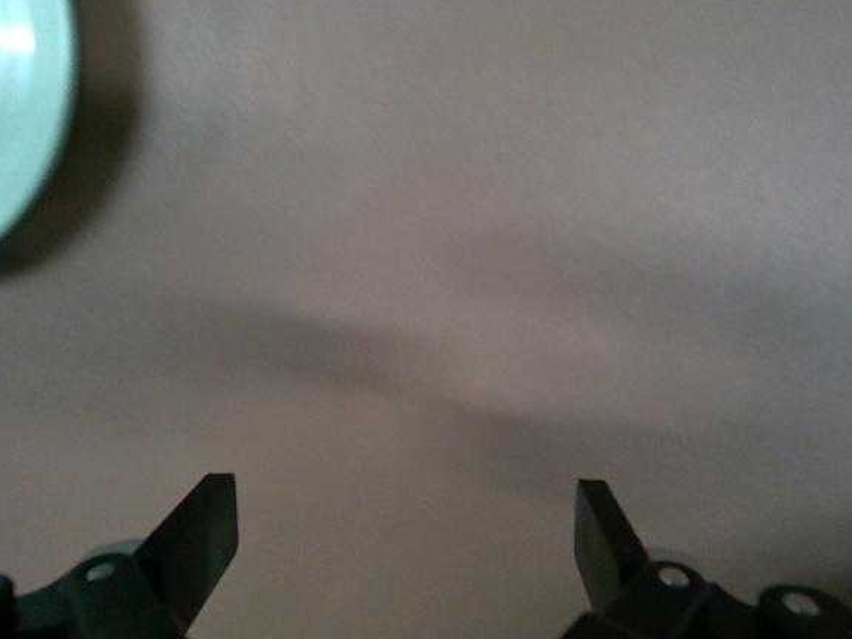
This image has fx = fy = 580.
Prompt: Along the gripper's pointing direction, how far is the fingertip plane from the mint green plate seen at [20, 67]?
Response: 6.9 centimeters or so.

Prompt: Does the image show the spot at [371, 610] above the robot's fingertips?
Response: No.

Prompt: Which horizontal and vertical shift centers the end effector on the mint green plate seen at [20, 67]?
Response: 15.4 centimeters to the left and 14.2 centimeters up to line up with the mint green plate seen at [20, 67].

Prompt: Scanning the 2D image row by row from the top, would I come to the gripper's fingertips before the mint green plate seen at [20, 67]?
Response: No.

